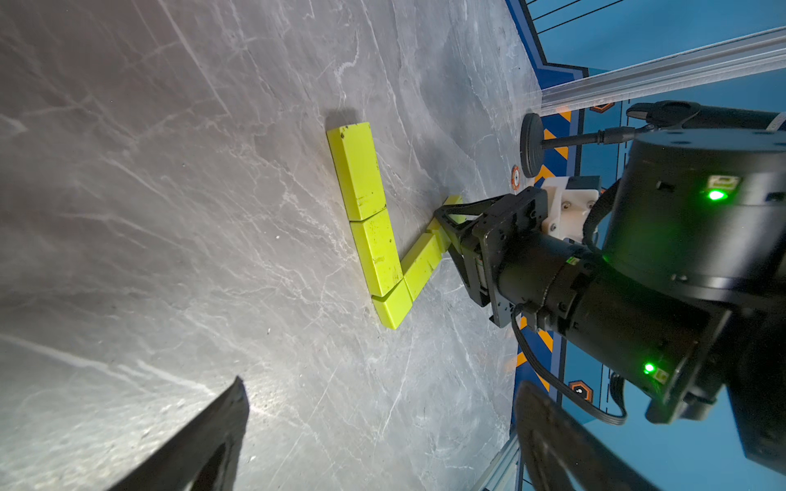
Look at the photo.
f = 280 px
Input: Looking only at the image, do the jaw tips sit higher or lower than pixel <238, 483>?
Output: Higher.
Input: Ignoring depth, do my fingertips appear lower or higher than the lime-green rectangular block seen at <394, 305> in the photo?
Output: Lower.
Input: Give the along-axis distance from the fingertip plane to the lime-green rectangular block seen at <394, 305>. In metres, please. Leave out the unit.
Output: 0.121
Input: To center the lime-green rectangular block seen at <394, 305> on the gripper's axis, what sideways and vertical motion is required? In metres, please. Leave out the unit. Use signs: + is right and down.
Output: 0.009, 0.061
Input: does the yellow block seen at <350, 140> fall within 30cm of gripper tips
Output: Yes.
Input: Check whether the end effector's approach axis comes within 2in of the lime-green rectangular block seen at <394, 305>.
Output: No.
